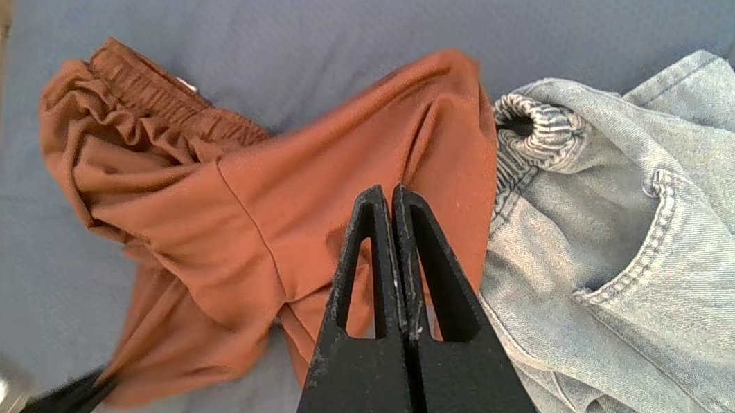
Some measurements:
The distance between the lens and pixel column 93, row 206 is 0.40 meters.
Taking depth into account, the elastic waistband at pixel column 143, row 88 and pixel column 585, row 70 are 0.41 meters apart.
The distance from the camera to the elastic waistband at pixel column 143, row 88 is 0.42 meters.
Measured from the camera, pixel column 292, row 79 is 0.44 meters away.
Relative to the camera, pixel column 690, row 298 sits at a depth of 0.28 meters.
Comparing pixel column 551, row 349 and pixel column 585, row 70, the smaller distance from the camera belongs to pixel column 551, row 349.
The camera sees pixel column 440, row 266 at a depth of 0.10 meters.
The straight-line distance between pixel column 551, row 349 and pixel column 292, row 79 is 0.33 meters.
